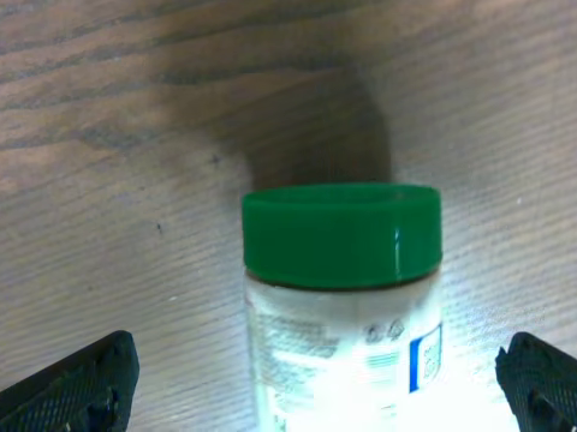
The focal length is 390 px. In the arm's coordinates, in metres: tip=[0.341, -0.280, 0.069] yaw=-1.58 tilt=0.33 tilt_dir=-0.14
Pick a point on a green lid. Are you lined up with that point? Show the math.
Green lid: pixel (346, 235)
Going straight down, the gripper lands at: (312, 340)
Error right in the picture ≈ 0.009 m
Error up in the picture ≈ 0.028 m
Picture right, in the arm's axes = (cos(yaw), sin(yaw)) = (cos(-1.58), sin(-1.58)) = (-0.009, -1.000)
Picture up, in the arm's axes = (-sin(yaw), cos(yaw)) = (1.000, -0.009)
Move = error right × picture right + error up × picture up = 0.009 × (-0.009, -1.000) + 0.028 × (1.000, -0.009) = (0.028, -0.009) m
Goal = tip + move = (0.341, -0.280) + (0.028, -0.009) = (0.369, -0.289) m
Length of the move = √(0.028² + (-0.009)²) = 0.029 m
Lined up (within 0.02 m)? 0.029 ≥ 0.02, so no
